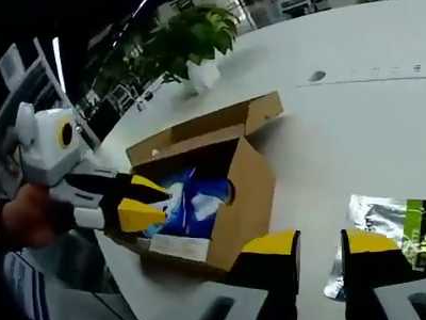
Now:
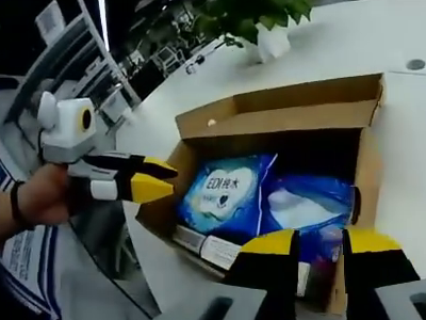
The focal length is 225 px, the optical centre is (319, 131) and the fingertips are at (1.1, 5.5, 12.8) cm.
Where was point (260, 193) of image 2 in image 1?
[184, 197]
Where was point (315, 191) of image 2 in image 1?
[219, 190]
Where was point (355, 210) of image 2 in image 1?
[230, 199]
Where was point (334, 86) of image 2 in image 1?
[240, 109]
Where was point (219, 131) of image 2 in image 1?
[158, 156]
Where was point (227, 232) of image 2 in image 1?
[166, 230]
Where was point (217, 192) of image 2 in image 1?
[160, 204]
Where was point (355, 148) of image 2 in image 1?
[233, 153]
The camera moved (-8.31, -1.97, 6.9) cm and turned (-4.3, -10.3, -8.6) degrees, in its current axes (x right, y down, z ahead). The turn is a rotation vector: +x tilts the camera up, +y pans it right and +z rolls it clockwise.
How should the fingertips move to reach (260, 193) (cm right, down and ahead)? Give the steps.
In image 1: (184, 197)
Lens distortion: too large to triangulate
Depth ≈ 22.2 cm
Right of the camera ≈ -6.2 cm
Down from the camera ≈ 6.4 cm
From the fingertips = (right, down, depth) - fingertips = (-6.2, 6.4, 22.2) - (1.1, 5.5, 12.8) = (-7.3, 0.9, 9.4) cm
Between the fingers? no
